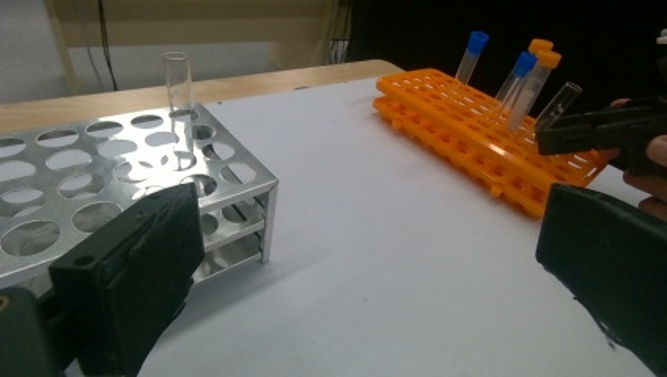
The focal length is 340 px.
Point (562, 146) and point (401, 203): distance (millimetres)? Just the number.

148

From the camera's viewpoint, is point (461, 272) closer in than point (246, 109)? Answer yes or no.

Yes

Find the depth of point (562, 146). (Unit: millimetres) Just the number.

298

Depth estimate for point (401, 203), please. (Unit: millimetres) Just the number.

316

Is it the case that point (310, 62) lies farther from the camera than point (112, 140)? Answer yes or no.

Yes

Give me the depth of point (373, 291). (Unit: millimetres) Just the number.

236

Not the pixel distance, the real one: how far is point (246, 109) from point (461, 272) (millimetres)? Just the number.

286

